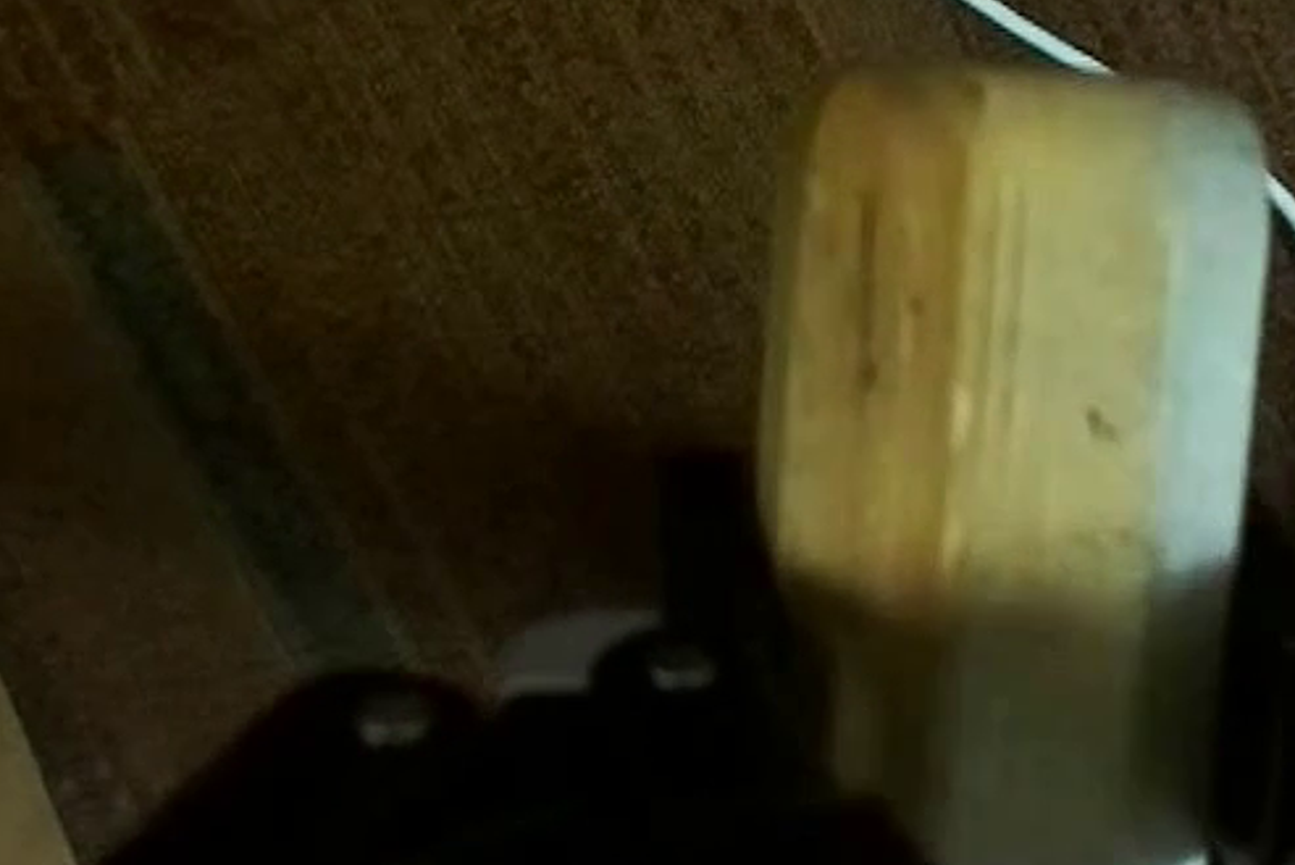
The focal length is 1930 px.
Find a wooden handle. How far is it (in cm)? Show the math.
Pixel: (1017, 301)
Opposite edges: (768, 507), (1234, 553)
Apparent size = sqrt((1234 - 768)^2 + (553 - 507)^2) = 468 px
True size: about 3.4 cm
Distance from the camera = focal length * true size / apparent size = 1930 * 3.4 / 468 = 14.0 cm
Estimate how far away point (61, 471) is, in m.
1.003
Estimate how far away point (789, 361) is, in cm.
14.8
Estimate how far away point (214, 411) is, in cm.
100.4
